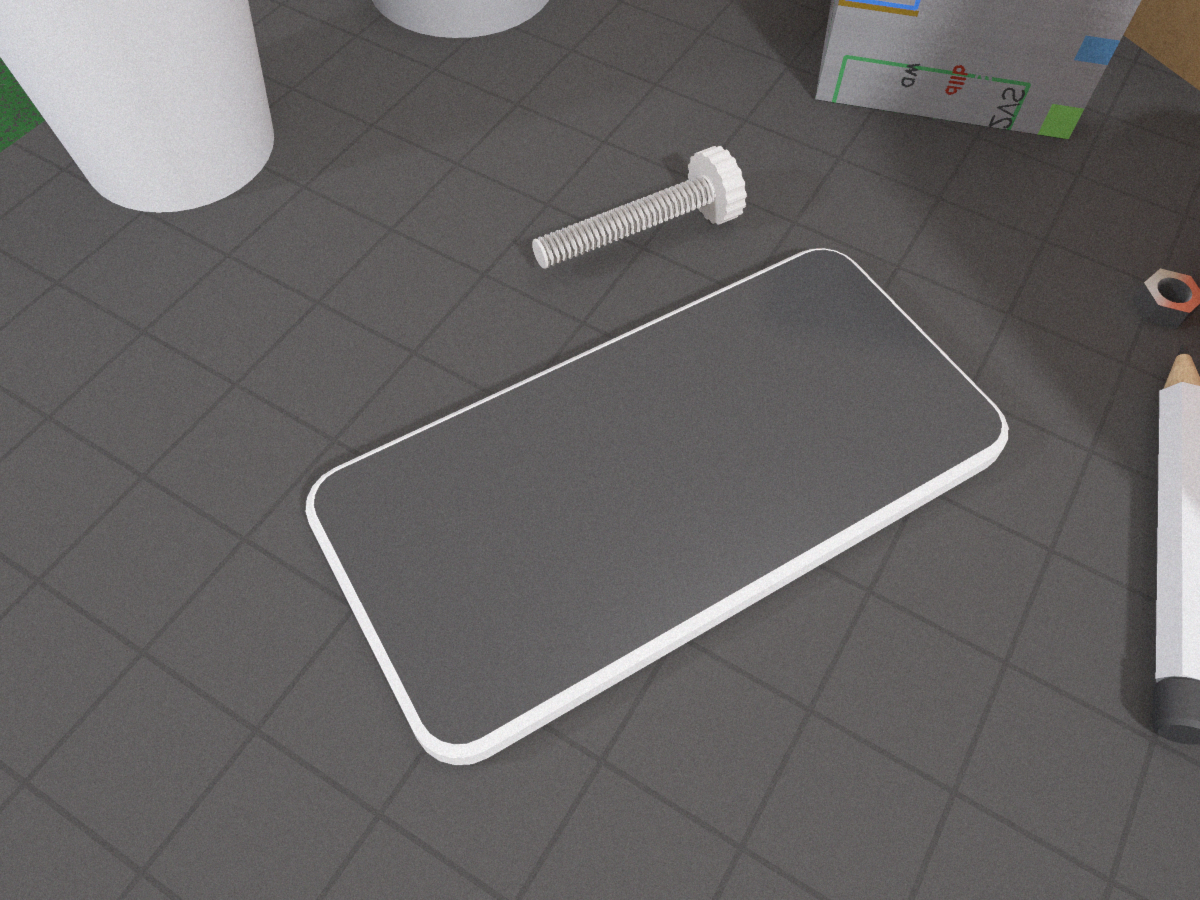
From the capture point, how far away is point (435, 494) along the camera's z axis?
0.21 meters

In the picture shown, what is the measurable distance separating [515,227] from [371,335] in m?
0.05

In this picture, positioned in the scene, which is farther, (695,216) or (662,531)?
(695,216)

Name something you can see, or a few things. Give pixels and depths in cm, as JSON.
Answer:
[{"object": "pencil", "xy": [1178, 557], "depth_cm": 20.3}, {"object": "phone", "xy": [641, 495], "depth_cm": 21.0}]

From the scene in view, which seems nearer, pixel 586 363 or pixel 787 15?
pixel 586 363

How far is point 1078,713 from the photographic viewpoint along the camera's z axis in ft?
0.64

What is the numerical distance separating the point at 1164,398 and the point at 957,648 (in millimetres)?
82

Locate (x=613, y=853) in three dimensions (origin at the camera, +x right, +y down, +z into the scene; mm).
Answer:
(2, 73, 179)

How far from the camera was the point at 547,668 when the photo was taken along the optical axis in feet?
0.62

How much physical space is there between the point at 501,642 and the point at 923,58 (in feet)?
0.66

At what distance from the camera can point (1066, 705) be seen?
196mm

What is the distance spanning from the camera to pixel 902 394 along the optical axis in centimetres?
22.5

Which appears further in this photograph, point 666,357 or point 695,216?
point 695,216

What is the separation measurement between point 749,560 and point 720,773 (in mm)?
42

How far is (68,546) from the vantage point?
0.690 feet

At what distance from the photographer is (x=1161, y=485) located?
216 millimetres

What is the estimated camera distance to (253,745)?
0.619 ft

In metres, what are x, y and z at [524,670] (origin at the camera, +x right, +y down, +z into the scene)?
(-0.014, 0.042, 0.189)
